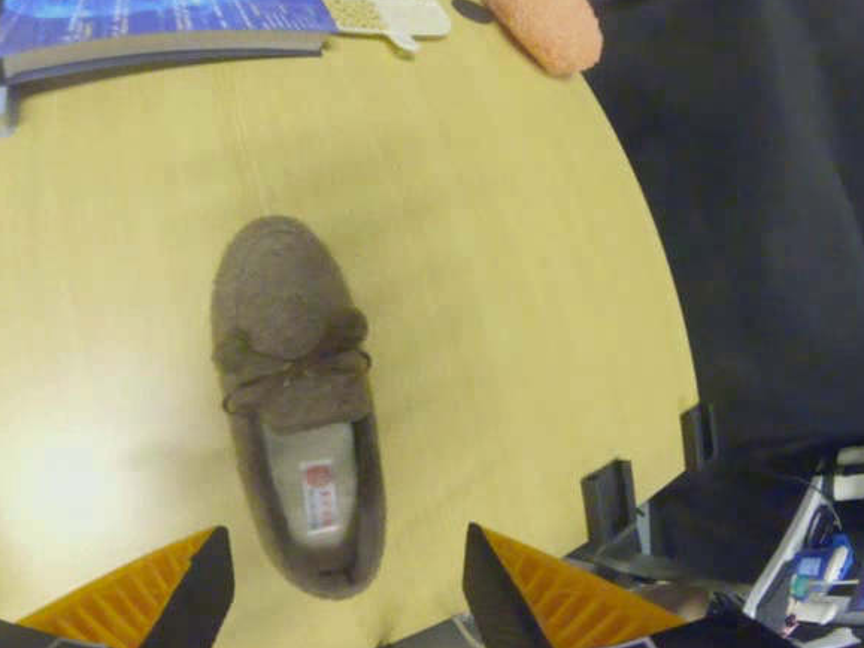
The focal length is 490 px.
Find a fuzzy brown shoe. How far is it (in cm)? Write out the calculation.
Location: (285, 320)
Opposite edges: (228, 414), (371, 400)
Size in pixels = √((371 − 228)² + (414 − 400)²) = 144 px
True size ≈ 6.9 cm
Depth = focal length × true size / size in pixels = 490 × 6.9 / 144 = 23.5 cm
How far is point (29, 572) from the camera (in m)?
0.220
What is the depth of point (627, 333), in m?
0.439
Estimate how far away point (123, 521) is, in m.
0.252
